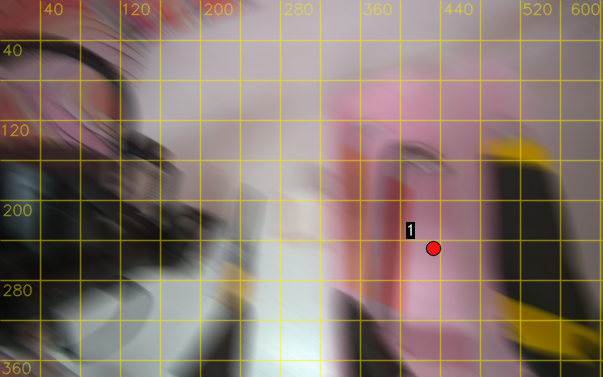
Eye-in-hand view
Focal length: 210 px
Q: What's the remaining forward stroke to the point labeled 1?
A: around 0.110 m
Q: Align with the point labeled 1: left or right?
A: right
